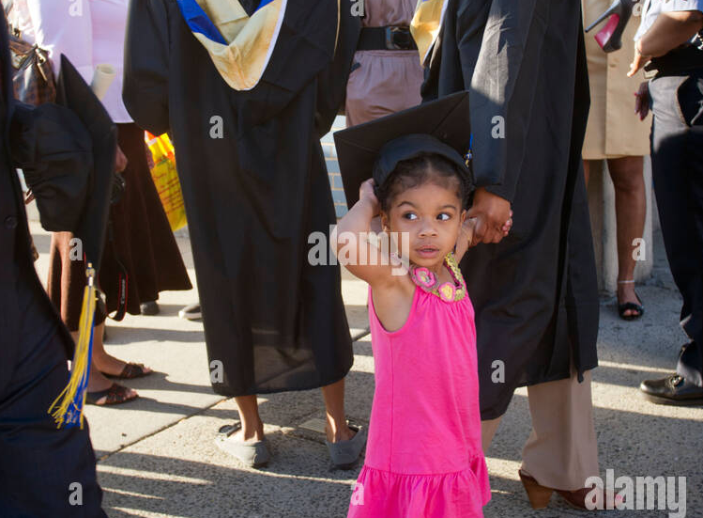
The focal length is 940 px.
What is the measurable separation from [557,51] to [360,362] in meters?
2.17

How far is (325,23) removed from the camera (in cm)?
352

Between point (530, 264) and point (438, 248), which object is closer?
point (438, 248)

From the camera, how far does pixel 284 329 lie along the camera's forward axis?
11.9 ft

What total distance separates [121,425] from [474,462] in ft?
7.07

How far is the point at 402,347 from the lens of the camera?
226 centimetres

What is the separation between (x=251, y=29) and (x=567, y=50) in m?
1.13

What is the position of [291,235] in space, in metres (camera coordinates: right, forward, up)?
(-0.23, 3.55, 0.09)

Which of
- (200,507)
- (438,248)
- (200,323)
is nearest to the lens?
(438,248)

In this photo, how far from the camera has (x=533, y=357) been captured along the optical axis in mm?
2945

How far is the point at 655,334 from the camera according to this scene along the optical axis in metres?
4.77

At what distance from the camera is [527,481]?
3163 mm

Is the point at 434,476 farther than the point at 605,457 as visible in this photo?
No

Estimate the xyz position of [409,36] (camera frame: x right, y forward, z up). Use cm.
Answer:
(29, 472, 110)

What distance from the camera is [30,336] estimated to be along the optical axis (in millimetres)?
2071

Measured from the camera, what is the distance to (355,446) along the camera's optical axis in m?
3.59

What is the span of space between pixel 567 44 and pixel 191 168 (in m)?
1.45

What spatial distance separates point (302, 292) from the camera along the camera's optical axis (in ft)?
11.9

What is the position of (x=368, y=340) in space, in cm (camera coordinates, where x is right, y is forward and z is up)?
(9, 487, -42)

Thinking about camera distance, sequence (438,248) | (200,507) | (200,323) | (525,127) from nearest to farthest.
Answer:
1. (438,248)
2. (525,127)
3. (200,507)
4. (200,323)

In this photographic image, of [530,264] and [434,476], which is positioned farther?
[530,264]

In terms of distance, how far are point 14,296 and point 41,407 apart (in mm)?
245

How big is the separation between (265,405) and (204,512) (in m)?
1.05
